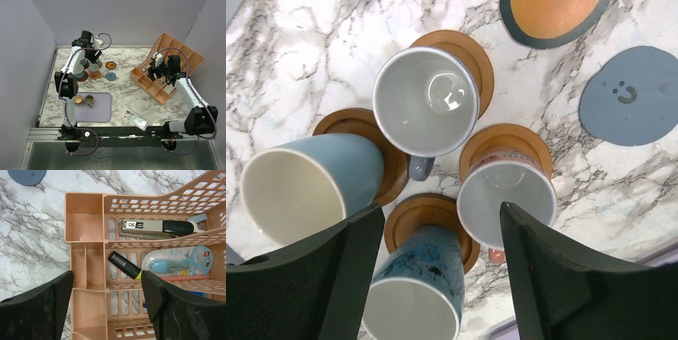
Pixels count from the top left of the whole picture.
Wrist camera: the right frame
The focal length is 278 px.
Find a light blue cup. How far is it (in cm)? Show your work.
Pixel: (303, 188)
Edge pixels: (247, 210), (380, 152)
Apparent span = sqrt((380 - 247)^2 + (210 - 152)^2) = 145 px
Physical span ≈ 11.6 cm
Distance from the camera = focal length * physical span / apparent span = 278 * 11.6 / 145 = 22.2 cm
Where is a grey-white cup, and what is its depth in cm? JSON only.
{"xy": [425, 102], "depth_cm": 25.1}
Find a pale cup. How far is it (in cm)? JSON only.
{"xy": [506, 194], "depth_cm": 26.6}
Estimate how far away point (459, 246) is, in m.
0.287
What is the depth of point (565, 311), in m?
0.064
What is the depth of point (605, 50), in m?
0.232
